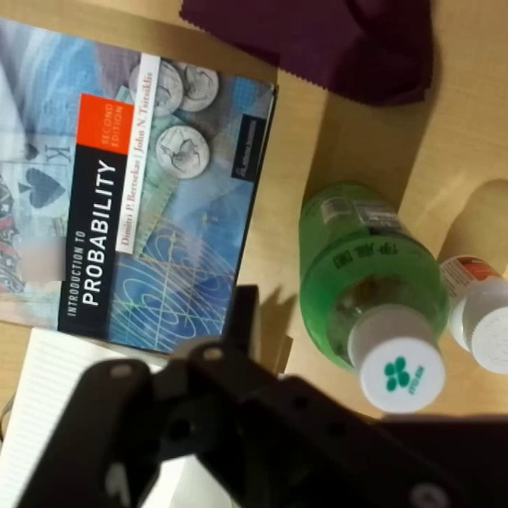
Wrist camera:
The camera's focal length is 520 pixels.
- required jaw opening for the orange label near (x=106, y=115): 3.1 centimeters
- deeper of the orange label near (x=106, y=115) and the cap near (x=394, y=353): the orange label
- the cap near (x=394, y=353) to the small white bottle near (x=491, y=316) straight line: 14.6 centimeters
